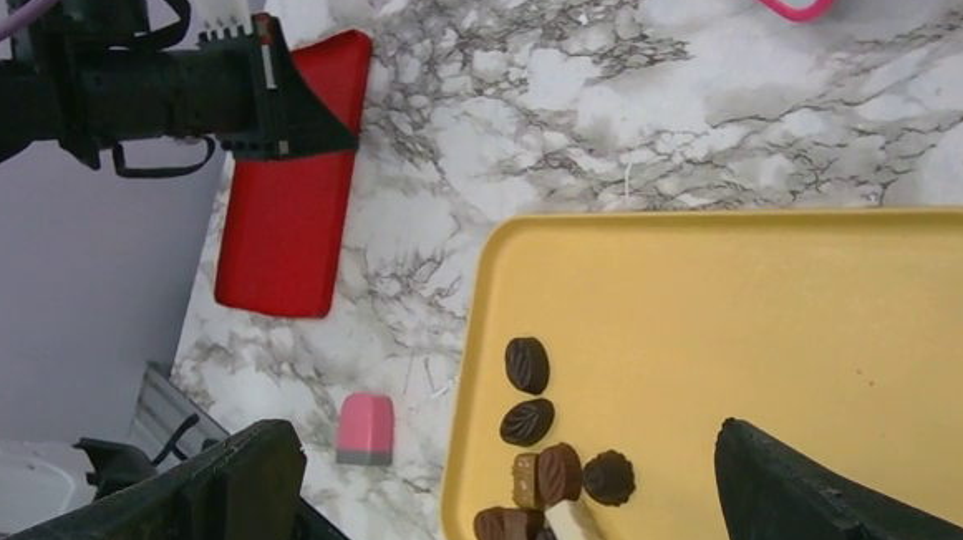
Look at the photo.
Input: From the camera's perspective, if the gripper moves sideways to knock the marble aside, is the gripper side farthest from the marble its right or left?
Output: Left
Input: Splitting the photo into two halves along a vertical line through the gripper, is the marble missing from the left or right part?
Output: Left
